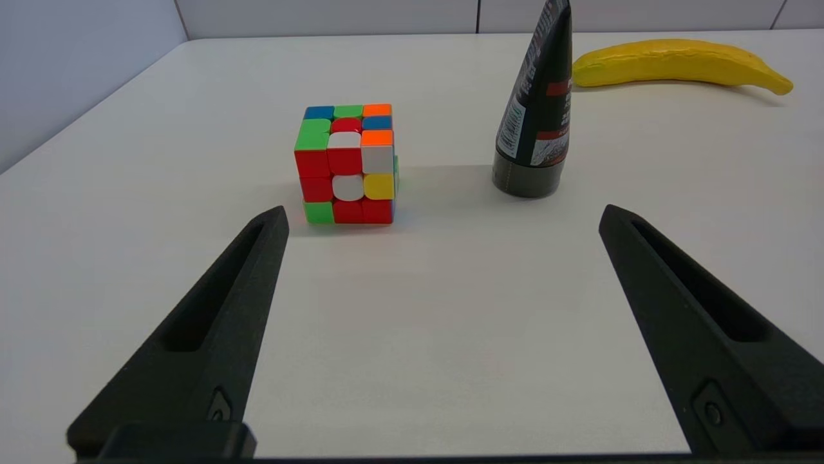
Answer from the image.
Q: How wide is the cube seen at column 344, row 145, for grasping purposes? I need it in cm.
A: I'd say 5.8 cm.
Q: Give me the depth of the cube seen at column 344, row 145. I need it in cm.
A: I'd say 23.1 cm.
